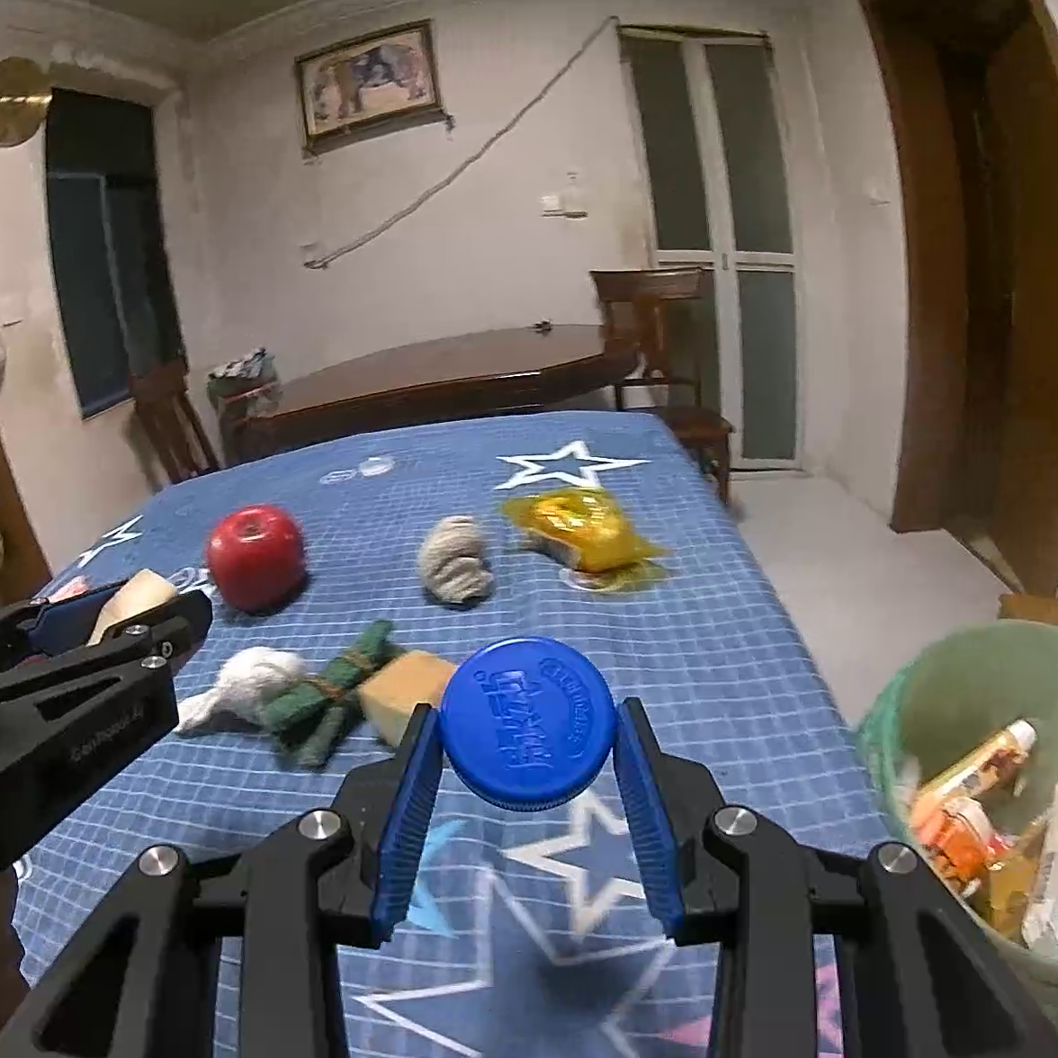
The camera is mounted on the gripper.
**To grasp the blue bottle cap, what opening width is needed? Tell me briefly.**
Best guess: 3.6 cm.

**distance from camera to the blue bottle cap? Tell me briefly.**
Roughly 11.2 cm from the viewpoint.

